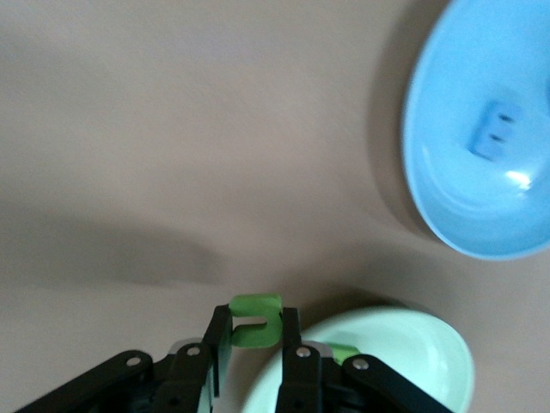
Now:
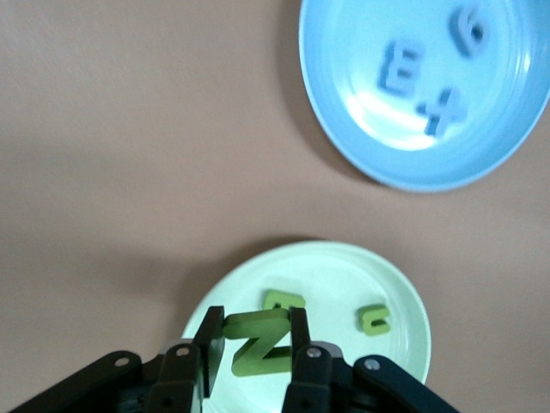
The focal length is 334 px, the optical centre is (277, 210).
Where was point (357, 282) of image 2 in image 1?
[428, 332]
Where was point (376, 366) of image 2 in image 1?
on the gripper
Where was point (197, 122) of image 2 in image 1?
[284, 174]
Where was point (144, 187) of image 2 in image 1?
[222, 244]
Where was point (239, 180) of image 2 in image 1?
[322, 234]
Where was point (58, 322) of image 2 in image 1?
hidden
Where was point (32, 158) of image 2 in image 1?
[97, 217]
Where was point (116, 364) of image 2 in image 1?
on the gripper
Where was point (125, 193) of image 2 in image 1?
[201, 251]
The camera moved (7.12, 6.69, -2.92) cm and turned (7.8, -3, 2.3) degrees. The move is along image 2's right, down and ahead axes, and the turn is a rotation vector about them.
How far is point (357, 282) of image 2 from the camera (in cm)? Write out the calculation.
Same point in image 1: (428, 332)
Lens distortion: small
With the camera's turn undone = (428, 332) rotated by (-7.8, 3, -2.3) degrees = (466, 384)
Shift in x = 466 - 357 = 109 px
Pixels from centre = 466 - 277 = 189 px
Depth = (focal length × move right - pixels from centre × move ahead) / shift = (334 × 7.12 - 189 × (-2.92)) / 109 = (2378.08 - (-551.88)) / 109 = 2929.96 / 109 = 26.9 cm
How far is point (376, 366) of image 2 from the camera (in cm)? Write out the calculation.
Same point in image 1: it moves with the camera, so can't triangulate
Depth by eye ≈ 10.7 cm
